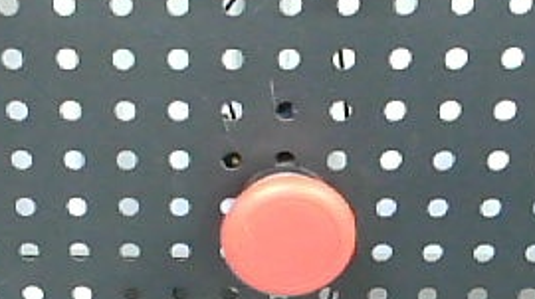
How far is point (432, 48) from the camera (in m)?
0.28
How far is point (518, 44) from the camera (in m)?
0.28
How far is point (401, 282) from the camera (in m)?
0.31
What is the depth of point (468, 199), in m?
0.30
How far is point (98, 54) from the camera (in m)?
0.28
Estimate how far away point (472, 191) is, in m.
0.29
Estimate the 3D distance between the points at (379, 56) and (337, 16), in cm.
1.7
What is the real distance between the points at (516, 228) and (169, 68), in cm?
11.8
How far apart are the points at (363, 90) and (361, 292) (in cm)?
6.7
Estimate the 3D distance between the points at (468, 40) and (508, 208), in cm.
5.6
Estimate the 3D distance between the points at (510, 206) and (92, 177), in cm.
12.8
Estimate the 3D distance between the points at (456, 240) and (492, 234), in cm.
1.1
